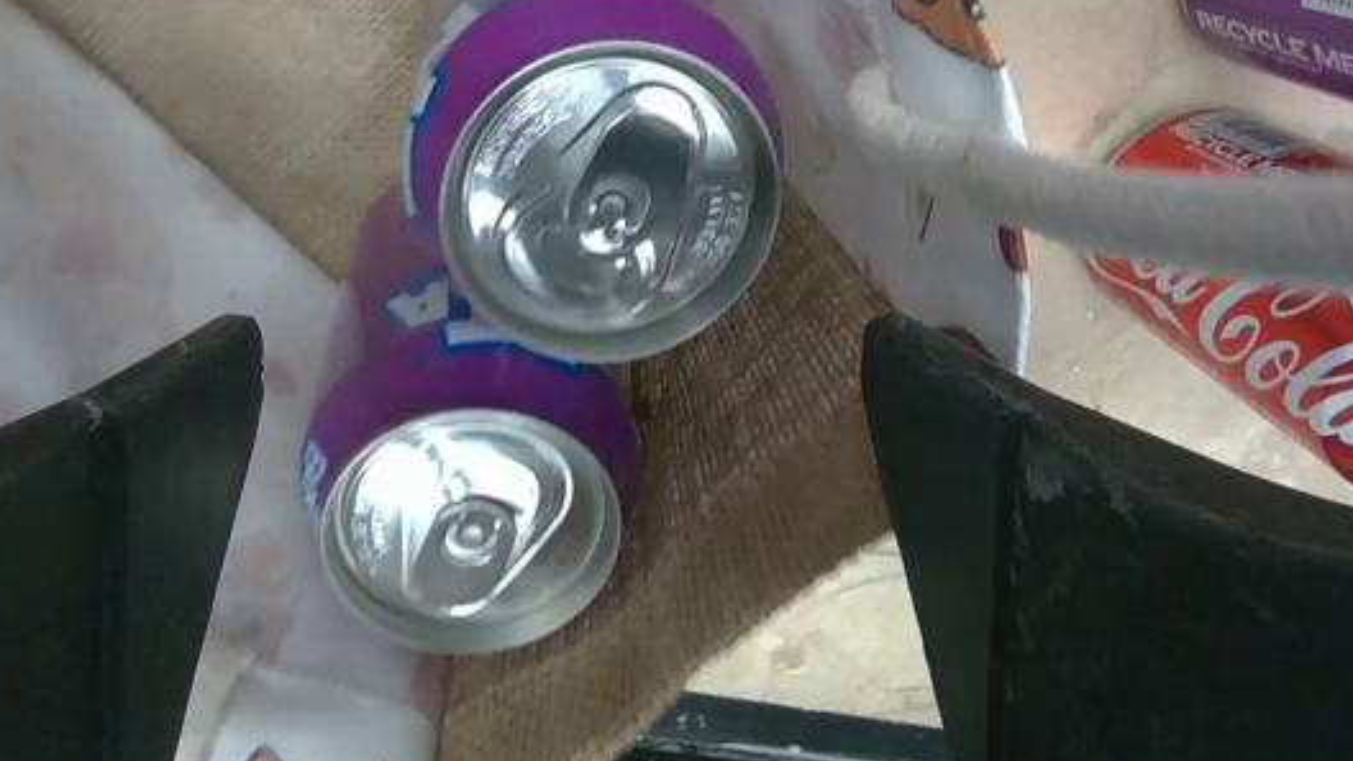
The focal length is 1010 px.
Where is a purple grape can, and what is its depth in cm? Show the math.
Location: (470, 462)
Edges: (325, 397), (636, 484)
Apparent size = √((636 - 325)² + (484 - 397)²) = 323 px
True size ≈ 5.9 cm
Depth = focal length · true size / apparent size = 1010 · 5.9 / 323 = 18.4 cm
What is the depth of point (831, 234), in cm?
20.2
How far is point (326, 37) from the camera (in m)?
0.254
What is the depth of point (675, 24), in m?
0.155
